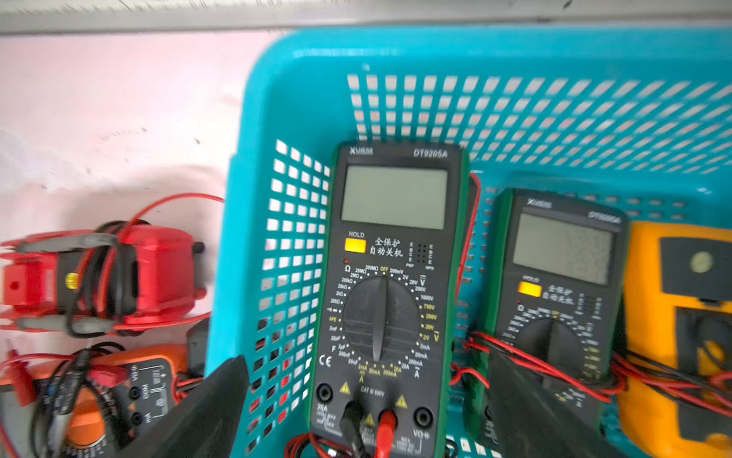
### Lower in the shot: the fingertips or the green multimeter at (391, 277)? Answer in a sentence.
In the shot, the fingertips appear lower than the green multimeter at (391, 277).

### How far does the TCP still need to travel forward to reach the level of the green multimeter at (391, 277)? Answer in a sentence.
The green multimeter at (391, 277) is 5.9 cm ahead.

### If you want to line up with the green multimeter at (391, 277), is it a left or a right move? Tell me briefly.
Right, judging by the image.

